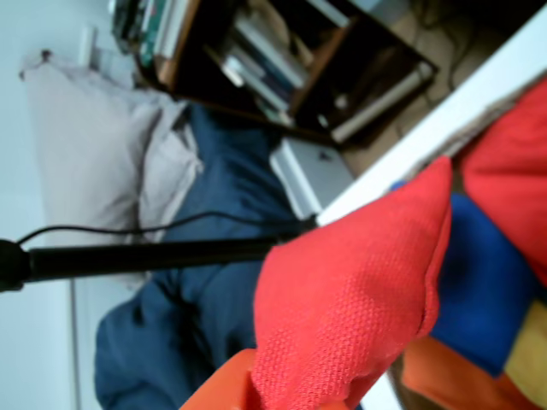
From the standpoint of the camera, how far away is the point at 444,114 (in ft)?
0.758

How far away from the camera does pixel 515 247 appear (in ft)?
0.477

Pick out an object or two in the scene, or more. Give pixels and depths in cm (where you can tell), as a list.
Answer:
- bookshelf [282,60]: 57.0 cm
- pillow [95,154]: 69.7 cm
- red bean bag [350,299]
- black rod [146,257]: 24.6 cm

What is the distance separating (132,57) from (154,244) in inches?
15.54

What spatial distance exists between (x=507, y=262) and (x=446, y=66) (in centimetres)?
65.4

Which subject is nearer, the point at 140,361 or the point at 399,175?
the point at 399,175

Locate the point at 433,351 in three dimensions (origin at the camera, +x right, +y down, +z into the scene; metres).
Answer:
(0.097, 0.085, 0.179)

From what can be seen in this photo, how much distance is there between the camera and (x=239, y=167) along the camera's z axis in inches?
24.81

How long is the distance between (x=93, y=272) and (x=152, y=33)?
394 mm

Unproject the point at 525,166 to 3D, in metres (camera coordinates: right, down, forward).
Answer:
(0.117, -0.020, 0.137)

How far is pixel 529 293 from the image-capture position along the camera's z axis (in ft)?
0.466

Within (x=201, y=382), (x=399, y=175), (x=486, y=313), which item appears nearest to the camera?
(x=486, y=313)

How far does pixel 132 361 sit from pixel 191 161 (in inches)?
17.22

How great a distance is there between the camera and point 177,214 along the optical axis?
77.7 cm

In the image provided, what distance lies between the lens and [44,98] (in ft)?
2.185

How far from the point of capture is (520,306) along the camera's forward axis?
0.461 feet

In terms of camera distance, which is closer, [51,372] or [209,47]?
[209,47]

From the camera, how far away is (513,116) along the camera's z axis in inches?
5.51
